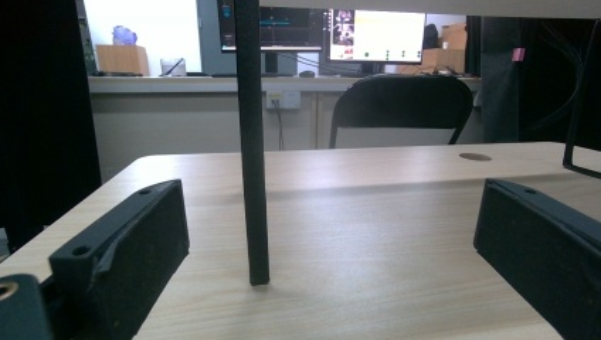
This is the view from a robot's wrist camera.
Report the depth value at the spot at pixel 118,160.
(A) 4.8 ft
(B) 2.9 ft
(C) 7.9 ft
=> A
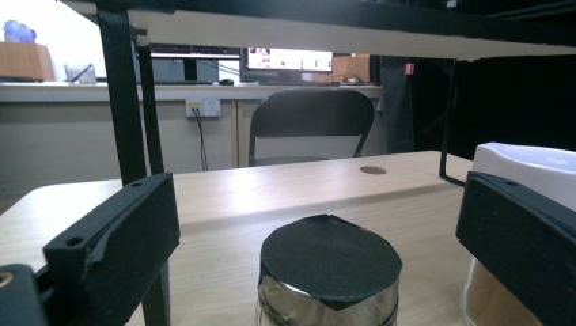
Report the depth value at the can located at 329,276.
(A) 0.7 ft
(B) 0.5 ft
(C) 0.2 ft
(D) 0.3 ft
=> D
